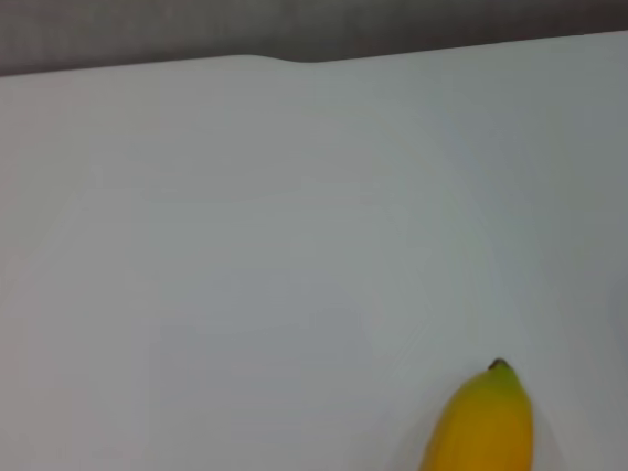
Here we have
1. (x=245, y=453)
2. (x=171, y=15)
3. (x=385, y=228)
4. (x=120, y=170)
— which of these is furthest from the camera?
(x=171, y=15)

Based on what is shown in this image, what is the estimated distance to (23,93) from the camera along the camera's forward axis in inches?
18.99

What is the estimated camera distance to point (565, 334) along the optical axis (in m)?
0.315

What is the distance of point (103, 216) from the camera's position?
0.382 m

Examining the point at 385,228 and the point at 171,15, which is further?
the point at 171,15

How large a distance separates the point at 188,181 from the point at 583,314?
0.231 m

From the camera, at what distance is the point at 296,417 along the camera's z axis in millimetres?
281

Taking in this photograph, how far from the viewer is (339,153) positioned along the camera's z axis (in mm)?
427

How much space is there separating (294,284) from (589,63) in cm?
30.9

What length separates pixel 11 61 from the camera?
1.626 feet

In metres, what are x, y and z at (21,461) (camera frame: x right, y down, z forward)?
(-0.116, 0.090, 0.267)

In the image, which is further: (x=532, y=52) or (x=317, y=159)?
(x=532, y=52)

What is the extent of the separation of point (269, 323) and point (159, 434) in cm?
7.3

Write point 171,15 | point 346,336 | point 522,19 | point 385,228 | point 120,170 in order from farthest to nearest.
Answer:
point 522,19 > point 171,15 > point 120,170 > point 385,228 > point 346,336

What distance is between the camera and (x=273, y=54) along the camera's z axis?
53.1 cm

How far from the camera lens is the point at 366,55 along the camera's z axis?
54.8 centimetres

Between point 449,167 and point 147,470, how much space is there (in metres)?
0.251

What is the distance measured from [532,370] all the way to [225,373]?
13.5 centimetres

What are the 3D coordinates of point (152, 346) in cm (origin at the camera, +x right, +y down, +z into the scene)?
(-7.5, 5.2, 31.1)

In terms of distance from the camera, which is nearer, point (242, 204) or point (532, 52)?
point (242, 204)

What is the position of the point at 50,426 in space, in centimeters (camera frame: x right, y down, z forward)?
(-10.9, 7.9, 27.9)

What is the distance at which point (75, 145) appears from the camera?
1.431ft

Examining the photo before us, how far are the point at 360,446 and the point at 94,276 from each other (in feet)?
0.539
